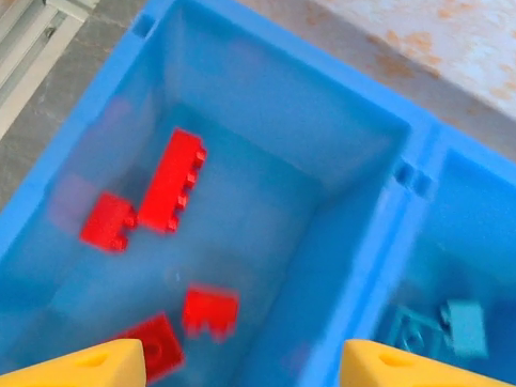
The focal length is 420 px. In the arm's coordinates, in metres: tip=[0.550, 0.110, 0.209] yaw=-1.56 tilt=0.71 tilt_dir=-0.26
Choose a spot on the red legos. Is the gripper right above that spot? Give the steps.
Red legos: pixel (172, 181)
Where the gripper would land: (186, 322)
Gap right in the picture ≈ -0.011 m
Gap up in the picture ≈ 0.085 m
Picture right, in the arm's axes = (cos(yaw), sin(yaw)) = (cos(-1.56), sin(-1.56)) = (0.011, -1.000)
Picture up, in the arm's axes = (-sin(yaw), cos(yaw)) = (1.000, 0.011)
Move = gap right · picture right + gap up · picture up = -0.011 · (0.011, -1.000) + 0.085 · (1.000, 0.011) = (0.085, 0.012) m
Goal = tip + move = (0.550, 0.110) + (0.085, 0.012) = (0.635, 0.122) m
Distance to move = √(0.085² + 0.012²) = 0.086 m
Lined up (within 0.02 m)? 0.086 ≥ 0.02, so no
